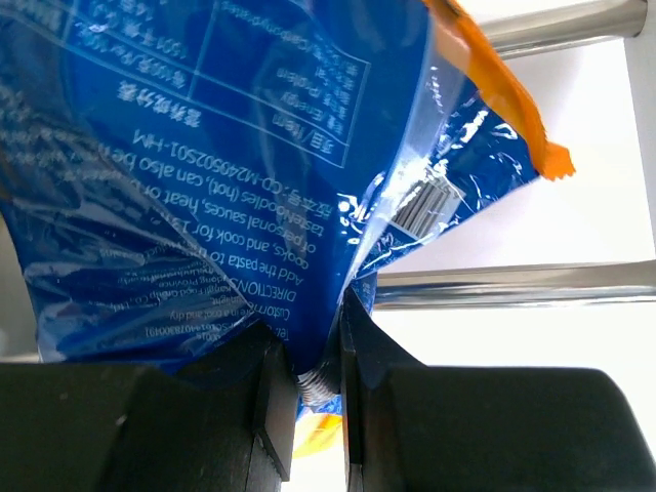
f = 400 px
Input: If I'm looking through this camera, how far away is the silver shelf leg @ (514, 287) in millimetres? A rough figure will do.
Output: 242 mm
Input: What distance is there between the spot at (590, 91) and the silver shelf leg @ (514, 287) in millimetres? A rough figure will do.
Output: 162 mm
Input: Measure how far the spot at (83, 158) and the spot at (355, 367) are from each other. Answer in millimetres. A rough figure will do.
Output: 80 mm
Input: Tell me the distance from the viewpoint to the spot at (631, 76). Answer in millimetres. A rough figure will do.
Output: 258 mm
